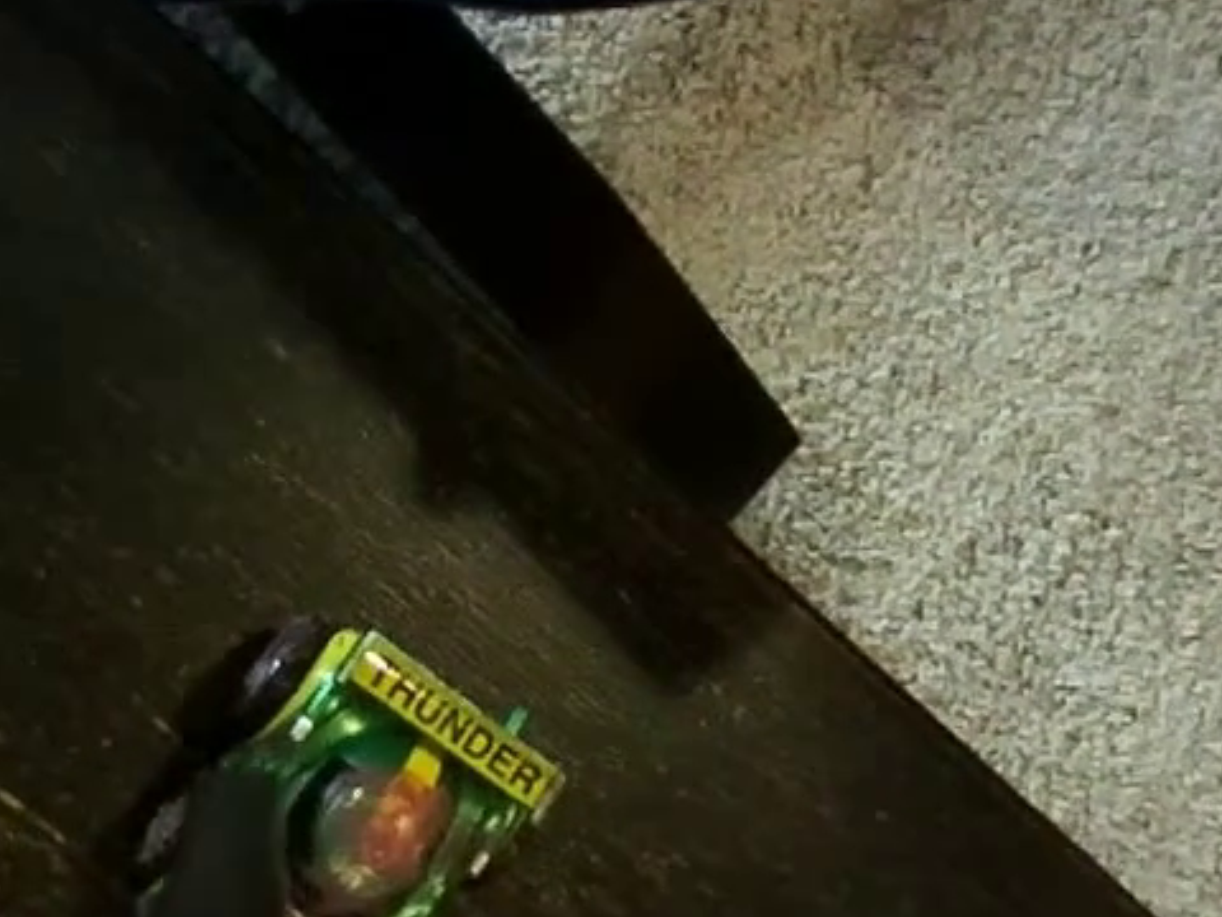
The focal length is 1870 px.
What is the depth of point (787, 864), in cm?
44.0
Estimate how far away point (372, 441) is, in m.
0.417
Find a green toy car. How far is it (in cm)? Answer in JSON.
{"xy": [411, 778], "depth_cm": 36.9}
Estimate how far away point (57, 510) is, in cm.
39.4
